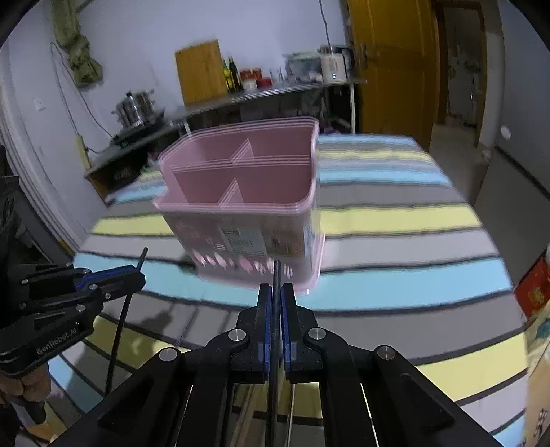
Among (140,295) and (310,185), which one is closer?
(310,185)

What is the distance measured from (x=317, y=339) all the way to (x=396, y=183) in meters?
0.316

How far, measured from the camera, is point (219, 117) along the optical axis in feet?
4.502

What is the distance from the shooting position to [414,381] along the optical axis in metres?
0.046

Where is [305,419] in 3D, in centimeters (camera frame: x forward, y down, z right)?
(12.5, 15.7, 2.5)

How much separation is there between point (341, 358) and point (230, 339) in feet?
0.131

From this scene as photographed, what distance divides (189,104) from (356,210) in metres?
1.497

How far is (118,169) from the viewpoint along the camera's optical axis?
1192 mm

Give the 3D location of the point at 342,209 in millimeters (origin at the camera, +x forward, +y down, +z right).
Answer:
(292, -19, 92)

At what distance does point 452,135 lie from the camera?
2023 mm

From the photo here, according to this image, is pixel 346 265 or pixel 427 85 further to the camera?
pixel 427 85

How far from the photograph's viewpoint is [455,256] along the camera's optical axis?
0.640 ft

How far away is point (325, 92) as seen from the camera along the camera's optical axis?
1395 millimetres

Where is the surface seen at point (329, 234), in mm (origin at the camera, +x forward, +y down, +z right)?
(267, 14, 67)

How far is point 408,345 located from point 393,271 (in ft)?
0.271

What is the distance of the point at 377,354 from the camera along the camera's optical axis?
61mm

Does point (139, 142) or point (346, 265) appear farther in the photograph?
point (139, 142)

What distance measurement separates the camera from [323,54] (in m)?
0.996

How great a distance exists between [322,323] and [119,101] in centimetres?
181.7

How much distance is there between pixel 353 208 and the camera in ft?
0.950

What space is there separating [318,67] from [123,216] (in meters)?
1.408

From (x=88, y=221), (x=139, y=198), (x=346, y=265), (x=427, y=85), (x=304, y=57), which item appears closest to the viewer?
(x=346, y=265)

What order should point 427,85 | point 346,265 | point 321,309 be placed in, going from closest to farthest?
1. point 321,309
2. point 346,265
3. point 427,85
